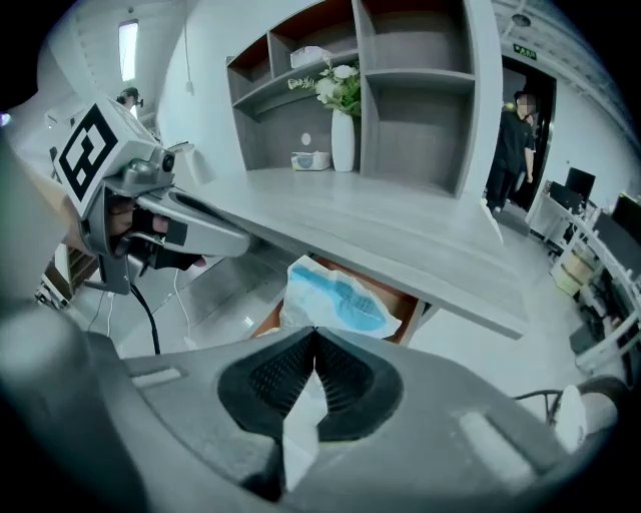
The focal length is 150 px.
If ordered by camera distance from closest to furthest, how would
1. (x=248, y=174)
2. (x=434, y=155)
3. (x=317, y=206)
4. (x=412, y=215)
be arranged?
(x=412, y=215) < (x=317, y=206) < (x=434, y=155) < (x=248, y=174)

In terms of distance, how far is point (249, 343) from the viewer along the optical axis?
0.238 ft

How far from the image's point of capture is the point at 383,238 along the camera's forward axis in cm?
16.8

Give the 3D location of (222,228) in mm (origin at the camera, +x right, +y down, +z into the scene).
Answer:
(-80, -21, 113)

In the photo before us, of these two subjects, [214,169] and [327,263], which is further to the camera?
[214,169]

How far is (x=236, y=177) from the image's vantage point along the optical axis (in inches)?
22.69

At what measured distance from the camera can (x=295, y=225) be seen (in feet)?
0.67

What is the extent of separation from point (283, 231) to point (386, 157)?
0.43 meters

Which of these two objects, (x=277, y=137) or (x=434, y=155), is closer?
(x=434, y=155)

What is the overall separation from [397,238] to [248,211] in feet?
0.81

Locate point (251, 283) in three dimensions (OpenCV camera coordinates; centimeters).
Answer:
(-46.4, 20.3, 99.5)

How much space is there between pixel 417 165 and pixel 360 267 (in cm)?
44.0

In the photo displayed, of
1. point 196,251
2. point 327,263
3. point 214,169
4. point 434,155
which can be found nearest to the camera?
point 196,251

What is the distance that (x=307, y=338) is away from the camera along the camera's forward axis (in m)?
0.10

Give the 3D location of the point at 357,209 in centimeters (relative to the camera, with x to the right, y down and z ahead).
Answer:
(6.0, -6.9, 22.9)

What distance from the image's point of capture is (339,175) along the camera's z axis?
0.42 metres

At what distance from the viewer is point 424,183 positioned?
34.6cm

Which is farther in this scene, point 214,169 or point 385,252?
point 214,169

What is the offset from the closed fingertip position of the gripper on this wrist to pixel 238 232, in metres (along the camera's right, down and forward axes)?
(-0.064, -0.072, 0.020)

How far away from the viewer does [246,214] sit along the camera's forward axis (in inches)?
9.89

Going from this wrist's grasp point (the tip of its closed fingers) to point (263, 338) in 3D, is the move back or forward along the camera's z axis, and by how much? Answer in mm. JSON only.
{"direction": "back", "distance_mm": 24}

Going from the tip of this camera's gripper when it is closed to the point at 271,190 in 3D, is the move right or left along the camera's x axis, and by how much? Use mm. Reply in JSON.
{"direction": "left", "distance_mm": 108}

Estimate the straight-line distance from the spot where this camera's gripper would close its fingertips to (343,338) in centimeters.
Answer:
3.0

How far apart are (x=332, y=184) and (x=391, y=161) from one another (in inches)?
9.44

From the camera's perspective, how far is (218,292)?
85.8cm

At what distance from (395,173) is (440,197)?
0.20 metres

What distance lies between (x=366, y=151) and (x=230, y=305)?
1.08m
